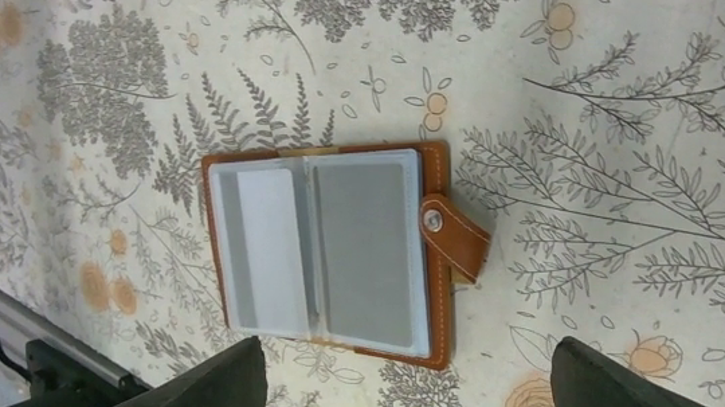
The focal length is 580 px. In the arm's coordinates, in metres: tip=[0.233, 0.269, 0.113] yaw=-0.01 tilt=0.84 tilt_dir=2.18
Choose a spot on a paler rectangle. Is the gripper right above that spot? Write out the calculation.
Paler rectangle: at (273, 247)
Spot straight below the gripper: (556, 274)
Error right in the picture ≈ -0.147 m
Error up in the picture ≈ 0.002 m
Picture right, in the arm's axes = (cos(yaw), sin(yaw)) = (cos(-0.01), sin(-0.01)) = (1.000, -0.010)
Picture up, in the arm's axes = (-sin(yaw), cos(yaw)) = (0.010, 1.000)
Move = error right * picture right + error up * picture up = -0.147 * (1.000, -0.010) + 0.002 * (0.010, 1.000) = (-0.147, 0.003) m
Goal = tip + move = (0.233, 0.269) + (-0.147, 0.003) = (0.086, 0.272) m
Distance to move = sqrt((-0.147)^2 + 0.003^2) = 0.147 m
Lined up (within 0.02 m)? 0.147 >= 0.02, so no
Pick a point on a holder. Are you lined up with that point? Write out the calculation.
Holder: at (407, 355)
Spot straight below the gripper: (556, 274)
Error right in the picture ≈ -0.069 m
Error up in the picture ≈ -0.045 m
Picture right, in the arm's axes = (cos(yaw), sin(yaw)) = (cos(-0.01), sin(-0.01)) = (1.000, -0.010)
Picture up, in the arm's axes = (-sin(yaw), cos(yaw)) = (0.010, 1.000)
Move = error right * picture right + error up * picture up = -0.069 * (1.000, -0.010) + (-0.045) * (0.010, 1.000) = (-0.069, -0.044) m
Goal = tip + move = (0.233, 0.269) + (-0.069, -0.044) = (0.164, 0.225) m
Distance to move = sqrt((-0.069)^2 + (-0.044)^2) = 0.082 m
Lined up (within 0.02 m)? 0.082 >= 0.02, so no
